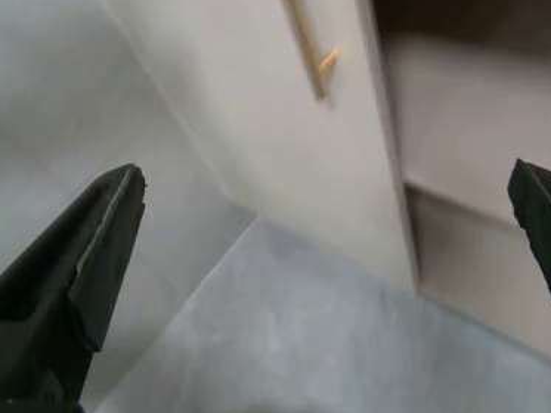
The distance between the camera and the spot at [139, 61] comes out to 71 cm.
From the viewpoint of this photo, the spot at [232, 214] is 102 cm away.
Along the camera's viewing axis, the spot at [151, 8] is 57 cm out.
